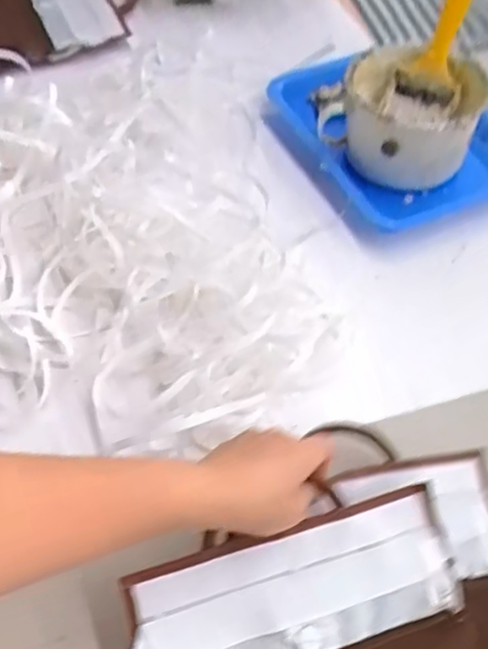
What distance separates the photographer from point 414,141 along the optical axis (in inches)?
27.94

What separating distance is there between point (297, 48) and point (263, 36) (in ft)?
0.151

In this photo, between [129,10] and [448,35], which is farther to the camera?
[129,10]

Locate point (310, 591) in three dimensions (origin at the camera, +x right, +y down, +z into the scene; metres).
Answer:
(0.047, 0.186, 0.442)

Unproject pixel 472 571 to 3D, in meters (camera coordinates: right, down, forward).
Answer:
(0.177, 0.191, 0.493)

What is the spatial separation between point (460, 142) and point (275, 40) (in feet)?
1.016

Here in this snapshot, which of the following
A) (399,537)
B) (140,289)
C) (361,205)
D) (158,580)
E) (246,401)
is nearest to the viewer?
(158,580)

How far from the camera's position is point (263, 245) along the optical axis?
2.111ft

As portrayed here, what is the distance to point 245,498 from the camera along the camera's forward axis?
379 millimetres

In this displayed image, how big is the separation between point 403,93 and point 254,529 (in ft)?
1.812

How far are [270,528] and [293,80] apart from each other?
59.4 centimetres

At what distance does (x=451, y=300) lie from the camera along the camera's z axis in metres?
0.698

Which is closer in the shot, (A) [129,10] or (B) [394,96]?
(B) [394,96]

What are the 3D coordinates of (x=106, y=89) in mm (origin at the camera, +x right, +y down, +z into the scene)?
(-153, -256, 799)

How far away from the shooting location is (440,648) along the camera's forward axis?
439 millimetres

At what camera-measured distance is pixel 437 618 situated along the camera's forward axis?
46.4 centimetres

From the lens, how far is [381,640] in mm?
447

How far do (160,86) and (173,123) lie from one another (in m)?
0.044

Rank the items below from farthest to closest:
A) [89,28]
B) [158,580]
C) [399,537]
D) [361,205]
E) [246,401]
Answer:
[89,28]
[361,205]
[246,401]
[399,537]
[158,580]

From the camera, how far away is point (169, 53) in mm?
838

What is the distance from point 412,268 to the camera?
71.0 cm

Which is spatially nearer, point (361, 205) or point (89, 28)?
point (361, 205)

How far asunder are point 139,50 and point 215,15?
0.372 feet
